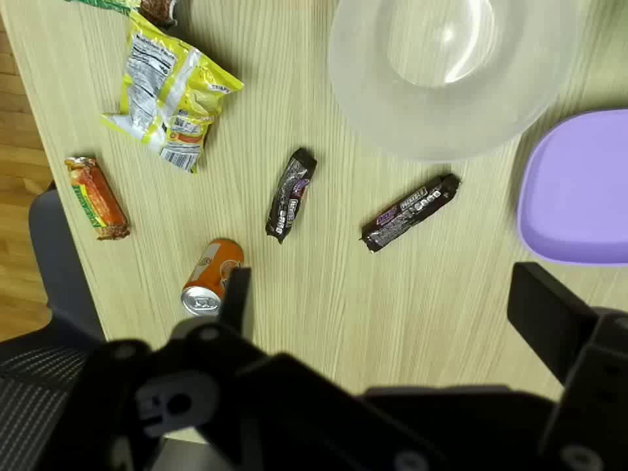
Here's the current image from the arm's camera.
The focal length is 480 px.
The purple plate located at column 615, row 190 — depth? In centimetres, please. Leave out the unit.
54.2
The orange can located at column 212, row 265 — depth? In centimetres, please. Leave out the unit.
60.6
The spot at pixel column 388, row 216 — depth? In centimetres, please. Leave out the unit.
58.1
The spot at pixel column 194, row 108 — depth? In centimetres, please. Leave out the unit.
51.8
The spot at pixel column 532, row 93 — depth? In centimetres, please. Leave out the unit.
43.6
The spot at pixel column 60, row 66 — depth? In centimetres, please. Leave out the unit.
55.1
